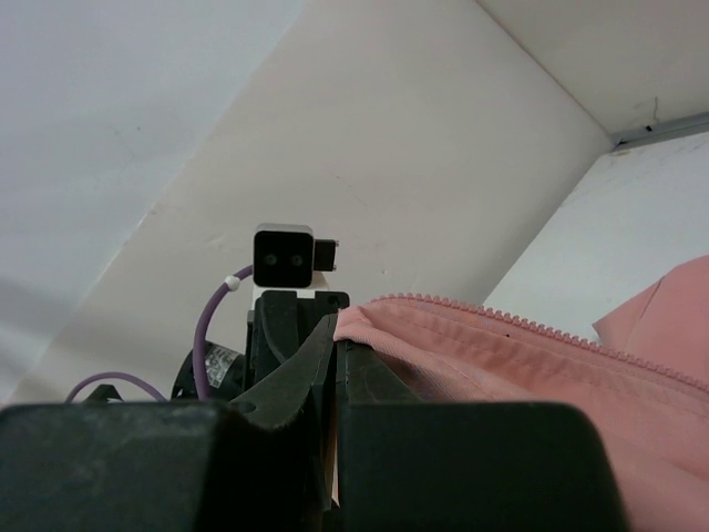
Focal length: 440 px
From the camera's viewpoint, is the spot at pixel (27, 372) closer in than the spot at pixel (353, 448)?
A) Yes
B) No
B)

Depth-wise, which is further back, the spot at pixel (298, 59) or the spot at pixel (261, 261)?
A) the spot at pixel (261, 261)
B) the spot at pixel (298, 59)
B)

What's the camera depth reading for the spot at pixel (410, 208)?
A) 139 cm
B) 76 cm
B)

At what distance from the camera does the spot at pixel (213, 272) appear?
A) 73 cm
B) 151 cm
A)

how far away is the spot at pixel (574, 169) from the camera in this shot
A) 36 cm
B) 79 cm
B)

